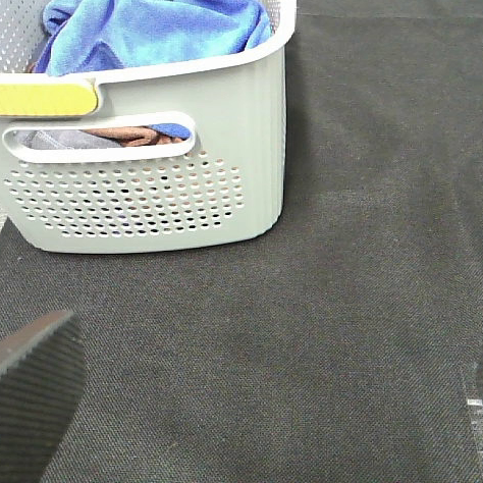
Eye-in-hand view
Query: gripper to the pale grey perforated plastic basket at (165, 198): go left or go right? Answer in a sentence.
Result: In the photo, the pale grey perforated plastic basket at (165, 198) is found to the left of the gripper.
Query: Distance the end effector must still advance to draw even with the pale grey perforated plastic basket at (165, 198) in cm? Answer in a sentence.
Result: To be level with the pale grey perforated plastic basket at (165, 198), the gripper must still advance 25.8 centimeters.
